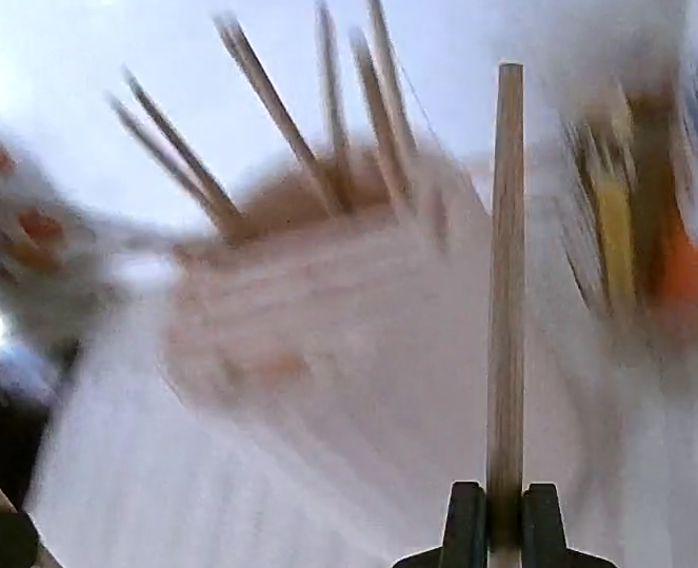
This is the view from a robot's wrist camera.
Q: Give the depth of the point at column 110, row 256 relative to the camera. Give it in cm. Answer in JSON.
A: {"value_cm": 66.7}
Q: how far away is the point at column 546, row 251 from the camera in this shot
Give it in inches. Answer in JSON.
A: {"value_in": 17.7}
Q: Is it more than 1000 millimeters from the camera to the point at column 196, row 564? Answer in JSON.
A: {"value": false}
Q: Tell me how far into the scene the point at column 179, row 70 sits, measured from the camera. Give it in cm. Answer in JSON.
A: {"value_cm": 45.6}
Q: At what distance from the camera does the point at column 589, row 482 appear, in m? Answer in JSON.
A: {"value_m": 0.335}
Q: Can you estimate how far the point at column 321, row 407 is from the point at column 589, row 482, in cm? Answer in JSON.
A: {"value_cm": 20.0}
